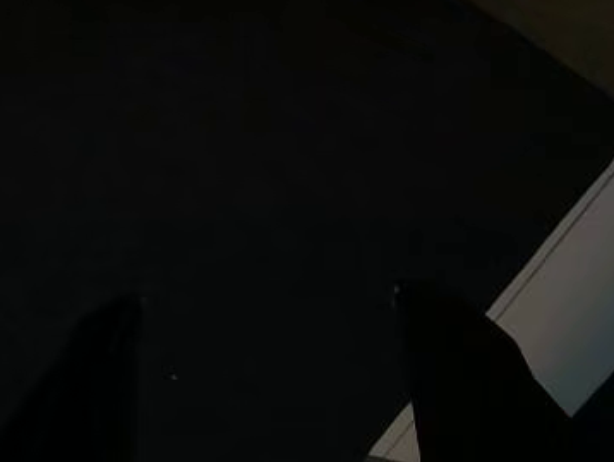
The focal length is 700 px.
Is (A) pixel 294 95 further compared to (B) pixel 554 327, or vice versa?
(B) pixel 554 327

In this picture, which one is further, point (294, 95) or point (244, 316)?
point (244, 316)

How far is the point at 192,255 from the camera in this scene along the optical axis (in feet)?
2.445

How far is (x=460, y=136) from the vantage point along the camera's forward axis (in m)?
0.764

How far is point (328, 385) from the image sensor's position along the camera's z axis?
897 mm

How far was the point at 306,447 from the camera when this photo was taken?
0.944 meters

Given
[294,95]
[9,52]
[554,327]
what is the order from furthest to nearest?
[554,327]
[294,95]
[9,52]

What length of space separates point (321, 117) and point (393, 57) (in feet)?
0.300

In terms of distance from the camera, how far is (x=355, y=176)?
750mm

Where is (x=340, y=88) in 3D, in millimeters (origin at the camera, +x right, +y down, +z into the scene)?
(33, -142, 693)

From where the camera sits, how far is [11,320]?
2.385 ft

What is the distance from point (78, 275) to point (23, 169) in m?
0.135

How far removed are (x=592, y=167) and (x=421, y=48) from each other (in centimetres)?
28.4

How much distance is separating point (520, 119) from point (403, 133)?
0.135m

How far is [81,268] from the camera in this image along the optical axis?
0.717 m

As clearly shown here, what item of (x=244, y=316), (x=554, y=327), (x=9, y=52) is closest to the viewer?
(x=9, y=52)

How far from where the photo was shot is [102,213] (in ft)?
2.269

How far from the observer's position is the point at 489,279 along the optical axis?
883 mm

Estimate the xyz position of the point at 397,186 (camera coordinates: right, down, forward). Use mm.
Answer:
(97, -49, 773)

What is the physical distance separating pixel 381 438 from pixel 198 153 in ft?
1.667

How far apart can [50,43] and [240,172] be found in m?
0.227

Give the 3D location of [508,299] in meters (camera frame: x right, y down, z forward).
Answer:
(0.252, 0.086, 0.913)

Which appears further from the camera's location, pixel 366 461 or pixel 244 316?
pixel 366 461
